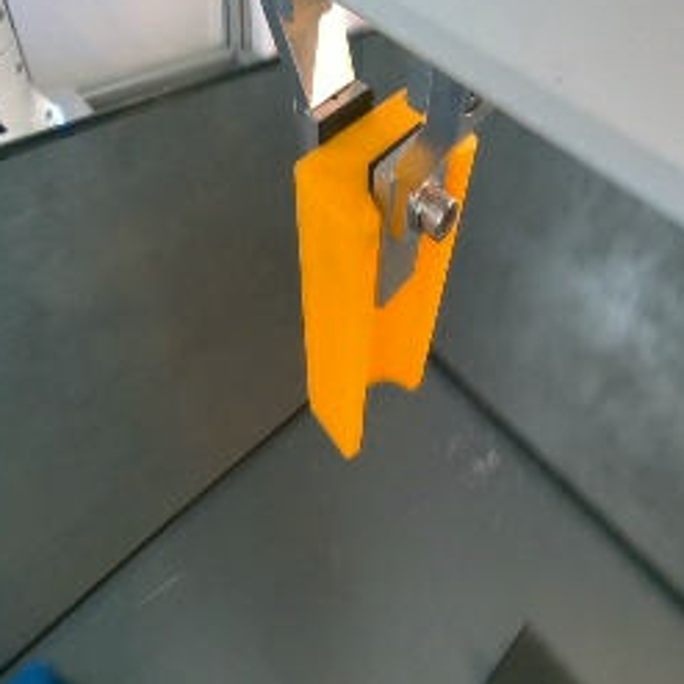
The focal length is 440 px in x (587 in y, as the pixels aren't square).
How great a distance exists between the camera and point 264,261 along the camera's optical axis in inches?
14.02

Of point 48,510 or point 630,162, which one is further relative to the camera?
point 48,510

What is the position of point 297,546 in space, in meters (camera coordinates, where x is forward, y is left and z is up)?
(0.321, 0.033, -0.114)

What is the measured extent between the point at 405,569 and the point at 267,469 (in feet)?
0.400

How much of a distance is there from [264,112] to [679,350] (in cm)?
36.2

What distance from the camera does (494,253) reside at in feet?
1.354

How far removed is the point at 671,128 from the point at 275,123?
0.343 m

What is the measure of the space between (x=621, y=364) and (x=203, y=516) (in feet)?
1.136

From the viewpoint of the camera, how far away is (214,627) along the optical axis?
285mm

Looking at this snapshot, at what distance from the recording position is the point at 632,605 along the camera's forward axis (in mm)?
326

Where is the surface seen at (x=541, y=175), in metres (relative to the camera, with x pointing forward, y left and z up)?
(0.403, -0.185, 0.116)

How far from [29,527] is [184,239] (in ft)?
0.564

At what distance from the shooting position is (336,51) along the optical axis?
127 millimetres

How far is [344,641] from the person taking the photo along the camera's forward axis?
291 mm

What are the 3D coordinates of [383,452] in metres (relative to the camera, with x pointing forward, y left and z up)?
(0.371, -0.035, -0.071)

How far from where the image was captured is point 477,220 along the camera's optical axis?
424 millimetres

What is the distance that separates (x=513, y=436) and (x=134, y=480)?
313 millimetres

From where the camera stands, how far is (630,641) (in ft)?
1.023

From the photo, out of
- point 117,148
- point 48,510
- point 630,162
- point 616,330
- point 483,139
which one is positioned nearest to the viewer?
point 630,162

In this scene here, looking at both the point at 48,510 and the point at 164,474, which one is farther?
the point at 164,474

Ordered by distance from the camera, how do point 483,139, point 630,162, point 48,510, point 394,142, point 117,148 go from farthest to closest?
point 483,139
point 117,148
point 48,510
point 394,142
point 630,162

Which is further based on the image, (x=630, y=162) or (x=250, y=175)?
(x=250, y=175)

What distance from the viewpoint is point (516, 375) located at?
0.391 metres
